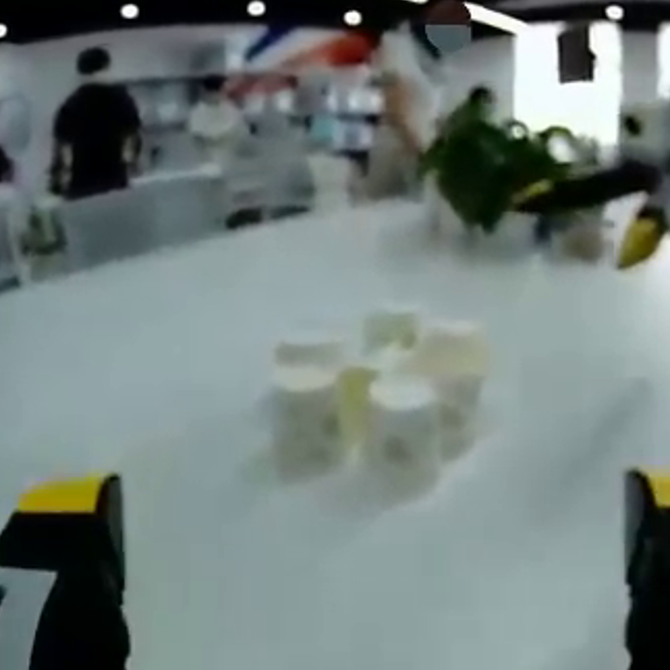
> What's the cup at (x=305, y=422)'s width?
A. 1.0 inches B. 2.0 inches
B
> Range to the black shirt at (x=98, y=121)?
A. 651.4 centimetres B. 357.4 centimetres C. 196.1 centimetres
C
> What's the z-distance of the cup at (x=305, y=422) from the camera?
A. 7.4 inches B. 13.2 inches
B
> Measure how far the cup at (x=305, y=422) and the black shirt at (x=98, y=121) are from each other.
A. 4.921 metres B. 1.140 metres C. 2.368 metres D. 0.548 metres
C
